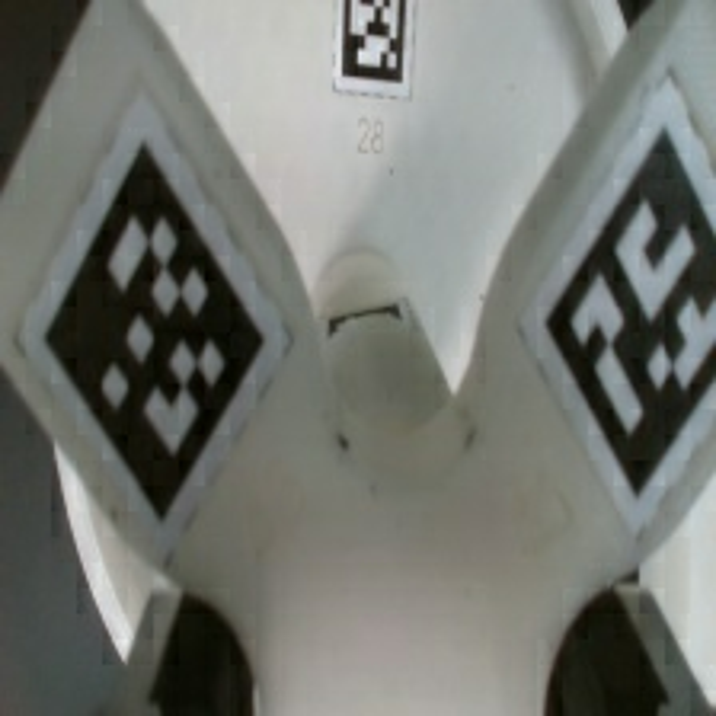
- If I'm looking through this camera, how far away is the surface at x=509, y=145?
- Roughly 17 centimeters.
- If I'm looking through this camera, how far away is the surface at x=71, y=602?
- 19 centimeters or so.
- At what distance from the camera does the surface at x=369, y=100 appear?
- It's 17 centimeters away.
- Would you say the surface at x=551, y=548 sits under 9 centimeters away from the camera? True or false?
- True
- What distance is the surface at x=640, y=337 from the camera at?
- About 6 centimeters.
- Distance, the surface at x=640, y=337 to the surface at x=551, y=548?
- Looks like 2 centimeters.
